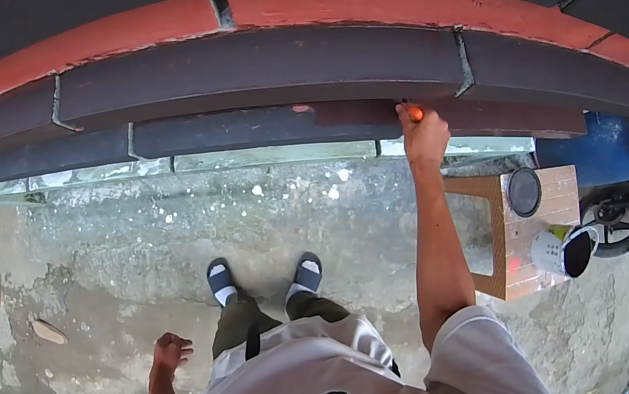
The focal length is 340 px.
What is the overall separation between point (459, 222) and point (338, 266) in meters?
0.619

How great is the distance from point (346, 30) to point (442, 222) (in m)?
0.302

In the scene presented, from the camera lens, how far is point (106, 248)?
1.420 metres

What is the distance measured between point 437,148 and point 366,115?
0.201 metres

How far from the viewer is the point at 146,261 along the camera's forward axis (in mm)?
1433

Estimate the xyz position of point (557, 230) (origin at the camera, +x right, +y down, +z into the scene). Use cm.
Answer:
(89.3, 10.9, 98.7)

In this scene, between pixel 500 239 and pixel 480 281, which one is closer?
pixel 500 239

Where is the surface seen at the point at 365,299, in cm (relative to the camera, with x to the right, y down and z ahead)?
(24.5, 46.6, 149.2)

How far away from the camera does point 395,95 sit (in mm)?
700

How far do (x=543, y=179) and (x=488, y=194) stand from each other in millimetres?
249

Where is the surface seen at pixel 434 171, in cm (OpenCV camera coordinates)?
(19.9, -4.3, 53.2)

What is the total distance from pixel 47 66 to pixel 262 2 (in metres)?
0.347

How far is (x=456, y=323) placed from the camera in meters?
0.352

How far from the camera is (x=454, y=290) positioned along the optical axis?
0.407m

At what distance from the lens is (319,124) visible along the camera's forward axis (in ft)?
2.288

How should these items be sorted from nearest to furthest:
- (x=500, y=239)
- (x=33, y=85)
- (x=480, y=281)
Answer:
1. (x=33, y=85)
2. (x=500, y=239)
3. (x=480, y=281)

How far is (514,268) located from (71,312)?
6.843 ft

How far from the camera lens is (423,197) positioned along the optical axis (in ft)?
1.677

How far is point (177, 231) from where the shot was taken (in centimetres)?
144.5

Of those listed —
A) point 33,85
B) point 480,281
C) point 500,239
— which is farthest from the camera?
point 480,281

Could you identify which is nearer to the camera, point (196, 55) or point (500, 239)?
point (196, 55)

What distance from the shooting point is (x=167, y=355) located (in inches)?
23.25

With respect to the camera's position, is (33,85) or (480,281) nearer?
(33,85)
